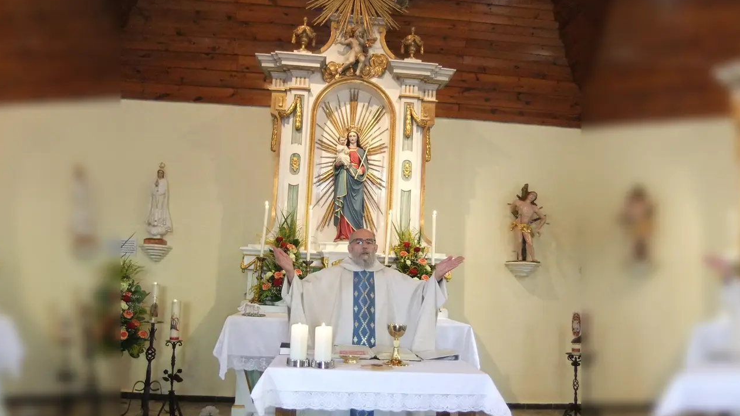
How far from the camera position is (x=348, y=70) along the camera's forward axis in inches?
347

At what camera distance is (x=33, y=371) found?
488mm

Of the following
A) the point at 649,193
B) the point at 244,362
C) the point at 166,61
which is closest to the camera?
the point at 649,193

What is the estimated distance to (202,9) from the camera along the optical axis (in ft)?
30.9

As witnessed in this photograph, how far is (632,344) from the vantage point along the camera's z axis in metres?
0.50

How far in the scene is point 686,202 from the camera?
458 mm

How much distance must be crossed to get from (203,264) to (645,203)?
32.4ft

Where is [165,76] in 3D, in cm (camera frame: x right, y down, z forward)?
(-321, -207, 1003)

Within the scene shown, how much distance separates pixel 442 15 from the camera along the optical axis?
9.73 m

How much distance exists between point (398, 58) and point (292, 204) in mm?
2853

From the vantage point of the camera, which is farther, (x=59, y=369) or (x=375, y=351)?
(x=375, y=351)

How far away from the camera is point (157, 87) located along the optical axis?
1007 cm

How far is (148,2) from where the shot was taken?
366 inches

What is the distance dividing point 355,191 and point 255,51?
9.53 ft

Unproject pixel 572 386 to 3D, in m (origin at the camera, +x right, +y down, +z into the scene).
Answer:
(3.24, 2.86, 10.41)

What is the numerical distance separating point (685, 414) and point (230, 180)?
9985mm

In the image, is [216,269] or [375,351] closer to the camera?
[375,351]

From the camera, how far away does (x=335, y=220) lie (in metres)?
8.79

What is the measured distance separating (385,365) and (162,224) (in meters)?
6.43

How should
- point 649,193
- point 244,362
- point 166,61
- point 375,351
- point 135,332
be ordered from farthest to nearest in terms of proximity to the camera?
point 166,61, point 135,332, point 244,362, point 375,351, point 649,193

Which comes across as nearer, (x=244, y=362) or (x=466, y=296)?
(x=244, y=362)

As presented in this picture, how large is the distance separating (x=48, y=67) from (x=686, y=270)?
53 centimetres

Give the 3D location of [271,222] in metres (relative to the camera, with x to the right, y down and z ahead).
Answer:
(-1.31, 0.20, 8.53)
